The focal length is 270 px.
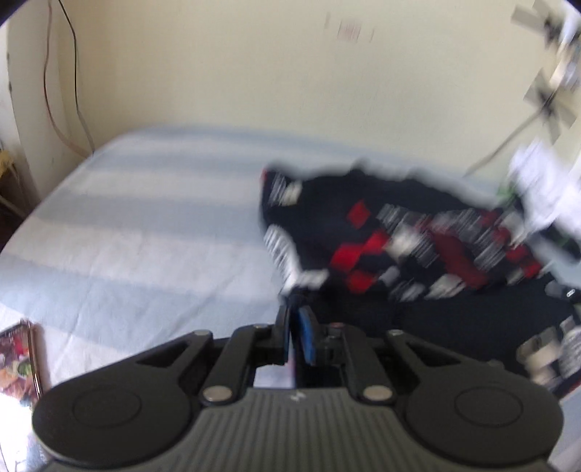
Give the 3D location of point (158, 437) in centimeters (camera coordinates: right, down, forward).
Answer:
(-2.8, 3.9, 3.9)

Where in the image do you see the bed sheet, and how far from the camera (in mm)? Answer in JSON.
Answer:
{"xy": [145, 236], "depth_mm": 245}

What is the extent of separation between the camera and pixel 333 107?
0.449m

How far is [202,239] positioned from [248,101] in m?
0.322

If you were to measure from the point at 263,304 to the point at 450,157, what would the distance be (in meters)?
0.533

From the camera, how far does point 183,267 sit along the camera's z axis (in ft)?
0.740

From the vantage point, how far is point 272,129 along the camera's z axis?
48.3 centimetres

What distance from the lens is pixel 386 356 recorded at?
3.27 inches

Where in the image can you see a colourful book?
[18,359]

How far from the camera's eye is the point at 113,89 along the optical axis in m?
0.393

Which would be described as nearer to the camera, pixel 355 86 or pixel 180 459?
pixel 180 459

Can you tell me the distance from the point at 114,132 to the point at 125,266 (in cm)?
44.6

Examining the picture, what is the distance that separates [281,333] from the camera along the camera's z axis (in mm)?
103

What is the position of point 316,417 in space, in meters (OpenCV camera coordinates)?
(0.004, 0.037, 0.050)

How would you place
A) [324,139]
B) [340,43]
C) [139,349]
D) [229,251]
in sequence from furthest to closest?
1. [324,139]
2. [340,43]
3. [229,251]
4. [139,349]

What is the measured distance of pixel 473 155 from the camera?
0.499 meters

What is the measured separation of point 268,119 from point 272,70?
98 millimetres

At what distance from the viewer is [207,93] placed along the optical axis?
16.80 inches

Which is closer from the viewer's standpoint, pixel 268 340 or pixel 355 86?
pixel 268 340
